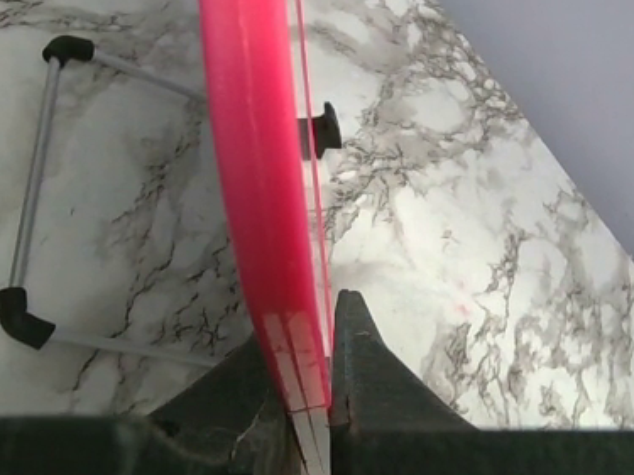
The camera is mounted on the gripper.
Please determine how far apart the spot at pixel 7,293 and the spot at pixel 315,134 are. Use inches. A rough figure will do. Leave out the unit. 8
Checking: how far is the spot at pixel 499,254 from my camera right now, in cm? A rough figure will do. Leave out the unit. 50
